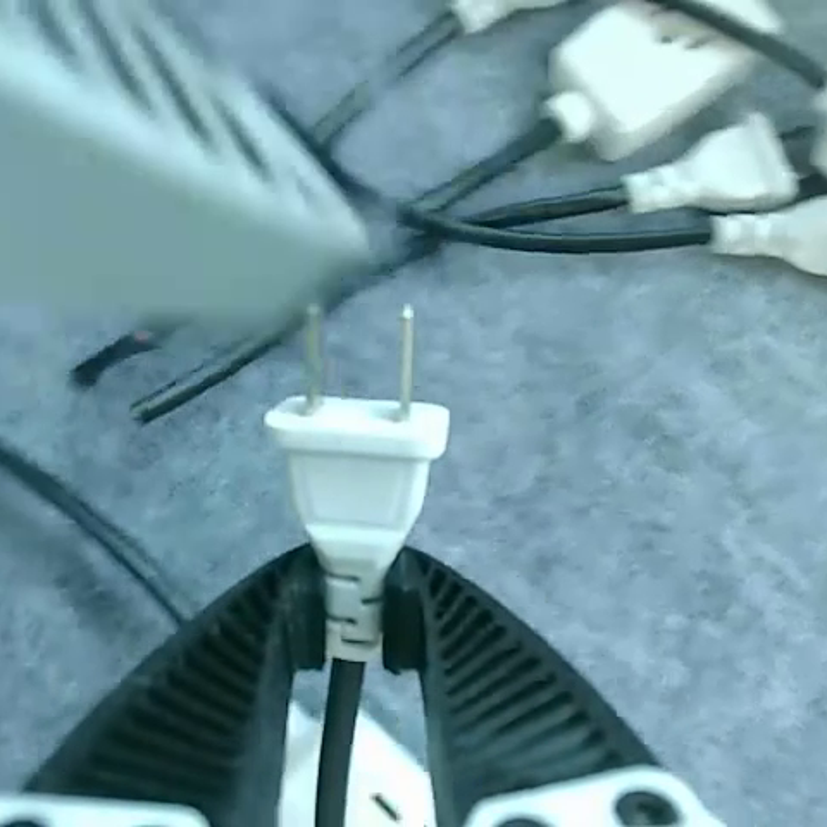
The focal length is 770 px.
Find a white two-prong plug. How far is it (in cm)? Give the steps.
Pixel: (359, 455)
Endpoints: (294, 496), (439, 457)
Span in the image = sqrt((439 - 294)^2 + (496 - 457)^2) = 150 px
True span ≈ 2.1 cm
Distance = focal length * true span / span in the image = 770 * 2.1 / 150 = 10.8 cm
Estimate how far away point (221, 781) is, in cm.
7.9
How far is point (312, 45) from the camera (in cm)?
20.0
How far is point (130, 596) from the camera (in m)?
0.167
